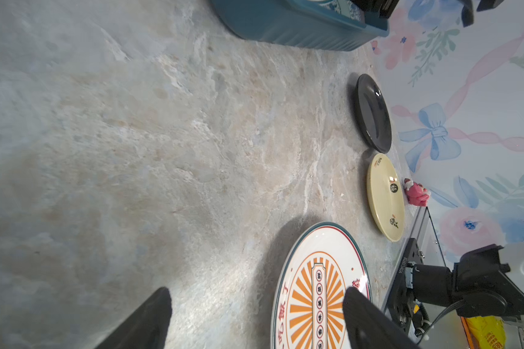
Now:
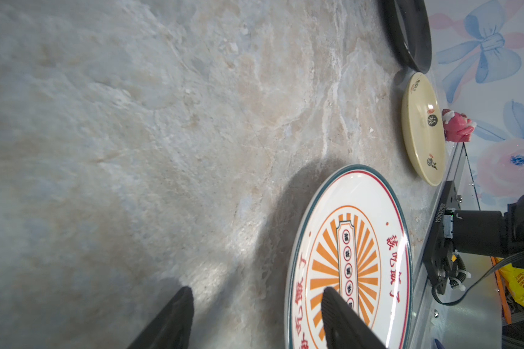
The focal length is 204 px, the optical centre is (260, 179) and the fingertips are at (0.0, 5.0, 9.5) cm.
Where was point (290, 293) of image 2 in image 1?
[275, 311]
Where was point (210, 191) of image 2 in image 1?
[229, 234]
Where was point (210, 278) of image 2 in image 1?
[224, 293]
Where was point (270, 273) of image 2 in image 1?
[262, 296]
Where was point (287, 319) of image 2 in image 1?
[272, 330]
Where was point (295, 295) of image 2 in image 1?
[279, 313]
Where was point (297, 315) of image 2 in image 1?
[280, 329]
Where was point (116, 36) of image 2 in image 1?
[189, 142]
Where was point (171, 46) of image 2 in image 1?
[216, 145]
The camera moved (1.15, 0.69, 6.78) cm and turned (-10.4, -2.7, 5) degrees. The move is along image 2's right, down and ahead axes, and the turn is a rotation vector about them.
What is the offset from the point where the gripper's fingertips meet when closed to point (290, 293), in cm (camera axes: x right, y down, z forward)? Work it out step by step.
Same point in image 1: (275, 311)
Lens distortion: small, but non-square pixels can throw off triangulation
Estimated depth ≈ 11.2 cm
Right of the camera ≈ 1.7 cm
Down from the camera ≈ 5.9 cm
Offset = (right, down, depth) - fingertips = (1.7, 5.9, 11.2) - (0.0, 5.0, 9.5) = (1.7, 0.9, 1.7) cm
Would closing now pinch that exact spot? maybe
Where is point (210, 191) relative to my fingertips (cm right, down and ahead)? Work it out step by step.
Same point in image 1: (229, 234)
Lens distortion: small
Corrected for the turn = (229, 234) rotated by (10.4, 2.7, -5) degrees = (243, 198)
Disparity in x = 243 - 210 = 33 px
Pixels from centre = 243 - 260 = -17 px
Depth = (focal length * move right - pixels from centre * move ahead) / disparity = (204 * 1.15 - (-17) * 6.78) / 33 = (234.6 - (-115.26)) / 33 = 349.86 / 33 = 10.6 cm
Right of the camera = (x - centre x) * depth / focal length = (210 - 260) * 10.6 / 204 = -2.6 cm
Down from the camera = (y - centre y) * depth / focal length = (191 - 179) * 10.6 / 204 = 0.6 cm
Offset = (right, down, depth) - fingertips = (-2.6, 0.6, 10.6) - (0.0, 5.0, 9.5) = (-2.6, -4.4, 1.1) cm
Would closing now pinch that exact spot? no
